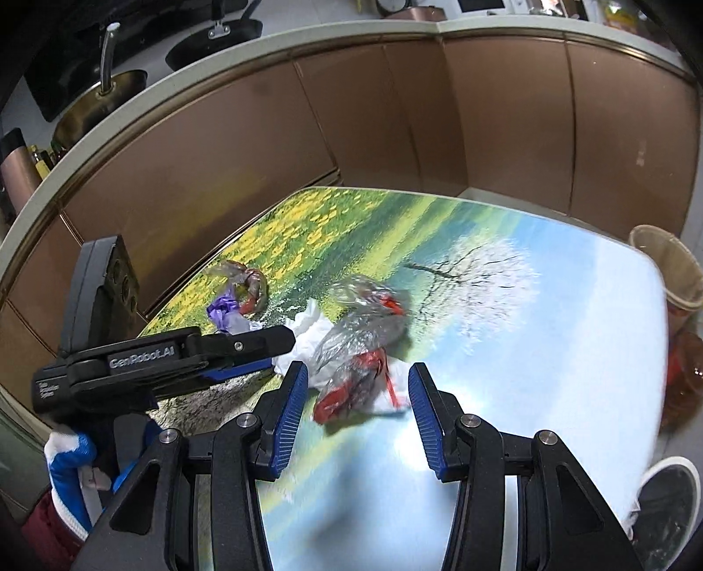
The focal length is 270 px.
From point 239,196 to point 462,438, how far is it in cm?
57.5

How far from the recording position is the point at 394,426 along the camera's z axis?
0.513 ft

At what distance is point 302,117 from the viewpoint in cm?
50.0

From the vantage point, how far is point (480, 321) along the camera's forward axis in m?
0.187

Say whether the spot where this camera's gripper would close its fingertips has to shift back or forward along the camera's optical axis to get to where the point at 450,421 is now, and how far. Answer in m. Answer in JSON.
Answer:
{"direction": "back", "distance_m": 0.053}

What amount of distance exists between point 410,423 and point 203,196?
53.2 cm

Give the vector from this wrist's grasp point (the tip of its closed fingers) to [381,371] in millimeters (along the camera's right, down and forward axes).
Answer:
(14, 9, 37)

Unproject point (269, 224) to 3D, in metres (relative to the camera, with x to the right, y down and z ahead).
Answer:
(-0.150, -0.126, 0.430)

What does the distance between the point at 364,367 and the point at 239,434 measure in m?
0.102

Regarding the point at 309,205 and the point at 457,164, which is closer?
the point at 309,205

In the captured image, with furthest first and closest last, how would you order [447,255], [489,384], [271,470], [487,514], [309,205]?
[309,205], [447,255], [489,384], [271,470], [487,514]

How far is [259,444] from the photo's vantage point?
6.8cm

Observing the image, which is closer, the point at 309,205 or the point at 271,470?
the point at 271,470

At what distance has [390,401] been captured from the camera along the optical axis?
16.3 cm

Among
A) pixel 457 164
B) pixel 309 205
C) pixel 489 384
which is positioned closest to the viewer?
pixel 489 384

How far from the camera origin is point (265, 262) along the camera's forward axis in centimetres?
34.6

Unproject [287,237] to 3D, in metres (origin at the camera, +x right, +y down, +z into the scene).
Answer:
(-0.101, -0.087, 0.372)

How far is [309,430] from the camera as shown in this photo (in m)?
0.171

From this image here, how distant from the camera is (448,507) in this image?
11.1 cm

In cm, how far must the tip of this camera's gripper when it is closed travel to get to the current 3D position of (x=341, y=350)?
4.9

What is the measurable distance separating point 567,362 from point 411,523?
142mm

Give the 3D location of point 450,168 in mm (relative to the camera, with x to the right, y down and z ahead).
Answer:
(349, -497, 904)

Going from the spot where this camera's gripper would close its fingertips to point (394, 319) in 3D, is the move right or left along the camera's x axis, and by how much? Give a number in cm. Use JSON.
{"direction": "right", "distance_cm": 2.5}

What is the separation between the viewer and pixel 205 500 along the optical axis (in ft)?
0.472

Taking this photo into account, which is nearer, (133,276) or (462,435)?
(462,435)

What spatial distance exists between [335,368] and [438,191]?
36.51 inches

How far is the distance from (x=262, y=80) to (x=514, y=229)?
1.801 feet
